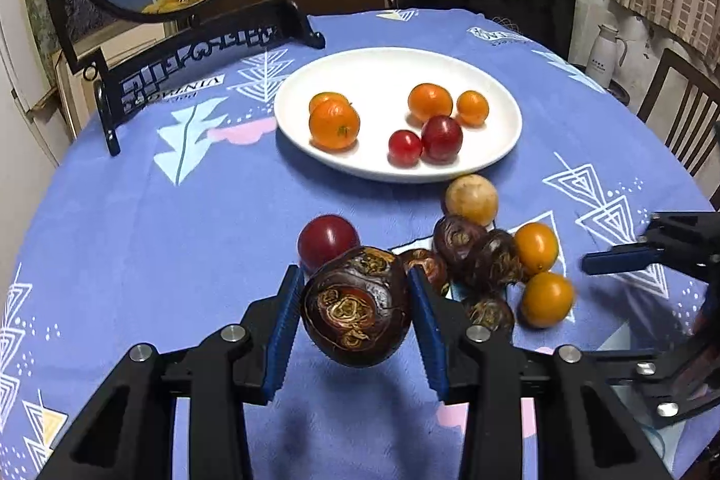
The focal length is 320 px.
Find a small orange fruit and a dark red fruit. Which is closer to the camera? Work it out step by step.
Small orange fruit: pixel (334, 121), depth: about 26.0 cm
Dark red fruit: pixel (326, 237), depth: about 19.1 cm
Compare the depths: 19.1 < 26.0
Answer: dark red fruit
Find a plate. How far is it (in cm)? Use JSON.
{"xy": [377, 80], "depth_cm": 38.2}
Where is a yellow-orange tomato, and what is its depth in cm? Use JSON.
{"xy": [471, 105], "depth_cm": 29.4}
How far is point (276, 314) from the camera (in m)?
0.089
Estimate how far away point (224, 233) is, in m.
0.238
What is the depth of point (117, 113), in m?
0.368
